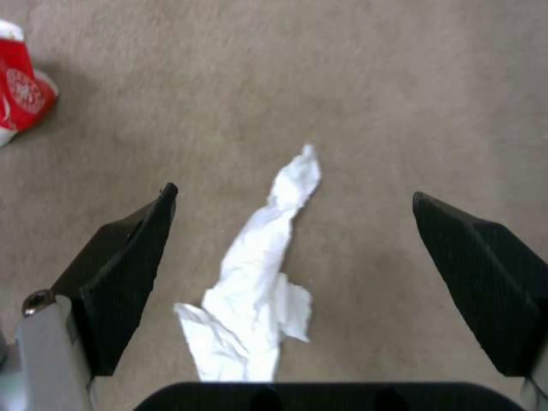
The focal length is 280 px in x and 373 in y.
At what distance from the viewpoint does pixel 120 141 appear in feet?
0.97

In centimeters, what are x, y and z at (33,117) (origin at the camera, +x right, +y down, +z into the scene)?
(-25.7, -7.0, 29.4)

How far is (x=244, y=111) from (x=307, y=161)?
0.282ft

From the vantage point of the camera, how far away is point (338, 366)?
0.23 metres

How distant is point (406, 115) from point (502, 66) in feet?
0.44

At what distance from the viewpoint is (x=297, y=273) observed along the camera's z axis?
0.840 feet

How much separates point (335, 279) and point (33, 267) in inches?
11.14

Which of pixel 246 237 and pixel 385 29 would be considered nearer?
pixel 246 237

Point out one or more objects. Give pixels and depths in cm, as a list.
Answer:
- crumpled tissue [256, 279]: 23.7 cm

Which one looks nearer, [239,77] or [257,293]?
[257,293]

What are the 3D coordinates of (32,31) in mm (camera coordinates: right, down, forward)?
(-300, -161, 342)

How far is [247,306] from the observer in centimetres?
23.3

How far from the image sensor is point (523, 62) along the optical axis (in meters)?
0.32

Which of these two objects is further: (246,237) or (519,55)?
(519,55)

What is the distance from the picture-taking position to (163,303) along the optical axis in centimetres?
24.9

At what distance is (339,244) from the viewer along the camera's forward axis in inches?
10.38

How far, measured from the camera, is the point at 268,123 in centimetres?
30.1

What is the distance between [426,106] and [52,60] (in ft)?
1.43
